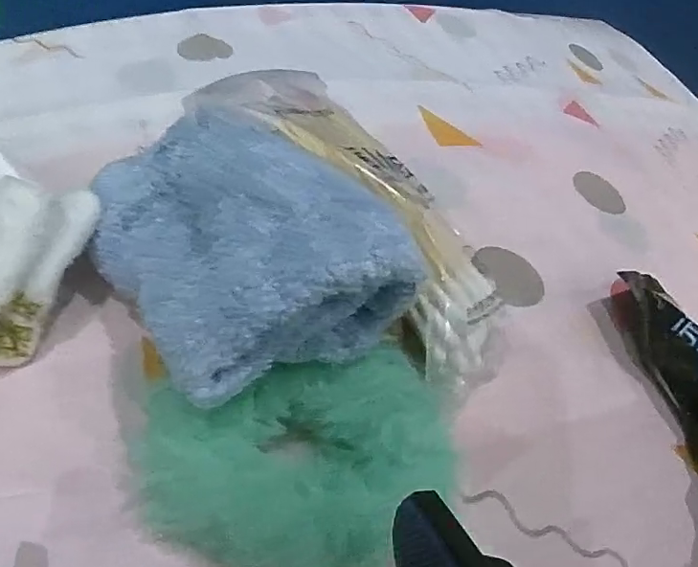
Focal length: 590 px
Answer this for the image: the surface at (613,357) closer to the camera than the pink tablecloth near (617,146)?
Yes.
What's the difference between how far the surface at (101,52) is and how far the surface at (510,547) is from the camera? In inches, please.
Approximately 5.2 in.
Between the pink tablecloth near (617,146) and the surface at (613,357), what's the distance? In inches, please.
Approximately 7.0 in.
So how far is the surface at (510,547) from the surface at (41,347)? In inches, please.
Approximately 6.2 in.
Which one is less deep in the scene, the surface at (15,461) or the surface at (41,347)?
The surface at (15,461).
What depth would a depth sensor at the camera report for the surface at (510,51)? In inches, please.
Approximately 15.6 in.
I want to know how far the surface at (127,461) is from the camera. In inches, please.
Approximately 5.8 in.
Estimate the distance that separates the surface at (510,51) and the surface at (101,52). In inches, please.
Approximately 10.9 in.
